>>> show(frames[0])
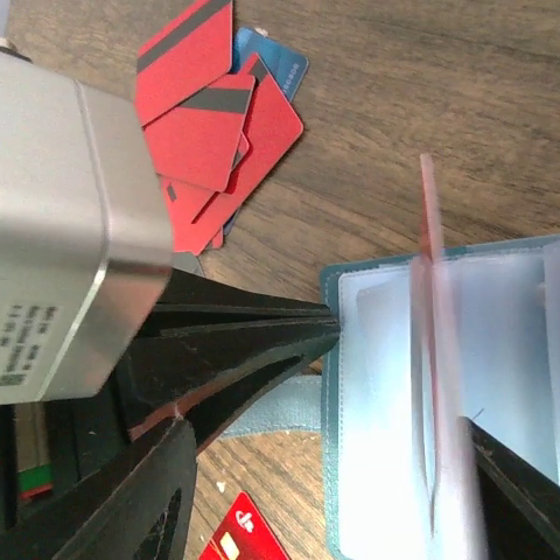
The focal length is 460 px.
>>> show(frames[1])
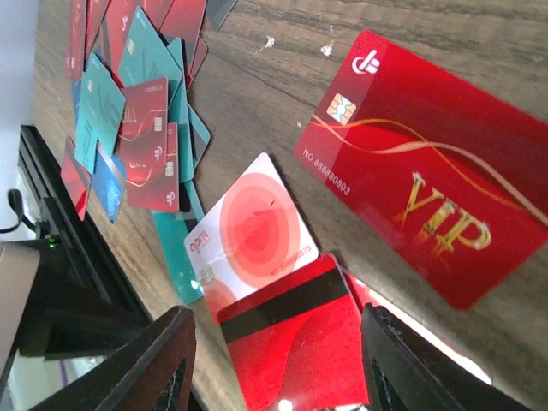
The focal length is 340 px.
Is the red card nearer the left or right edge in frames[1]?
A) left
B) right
B) right

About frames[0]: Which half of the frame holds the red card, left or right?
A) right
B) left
B) left

